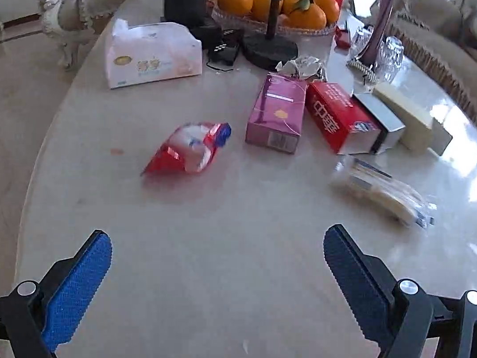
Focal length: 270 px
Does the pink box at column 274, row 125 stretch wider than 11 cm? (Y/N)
N.
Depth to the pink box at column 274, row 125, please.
27.6 cm.
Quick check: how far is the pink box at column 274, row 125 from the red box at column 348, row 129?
8.3 cm.
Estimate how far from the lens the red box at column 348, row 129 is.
26.9 cm.
